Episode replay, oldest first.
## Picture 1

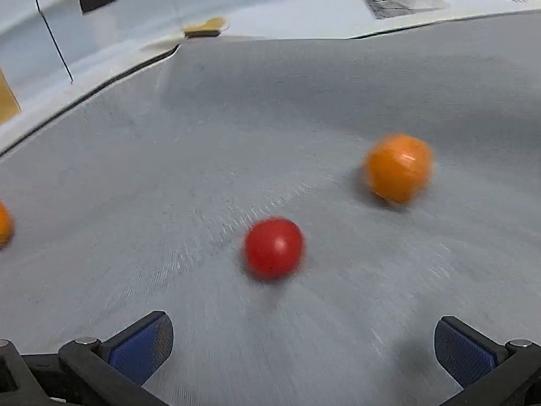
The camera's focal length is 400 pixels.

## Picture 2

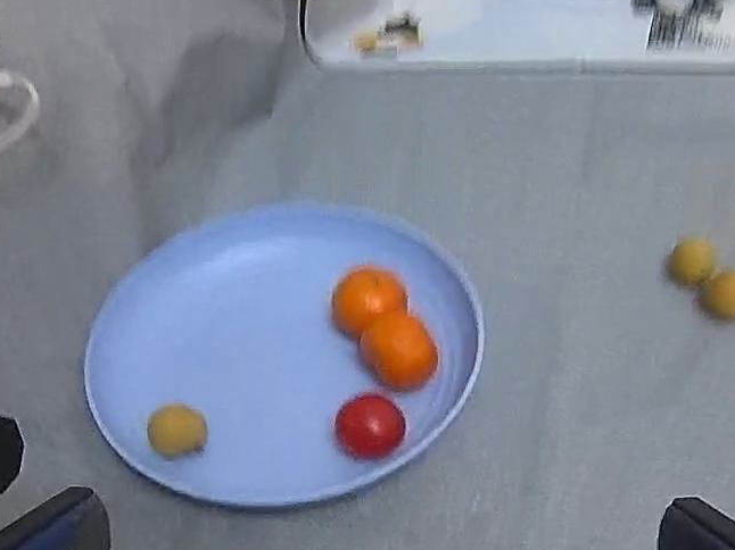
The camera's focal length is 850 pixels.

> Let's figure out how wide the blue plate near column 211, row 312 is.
The blue plate near column 211, row 312: about 0.196 m.
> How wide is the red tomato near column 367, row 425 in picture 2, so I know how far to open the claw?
Something like 0.031 m.
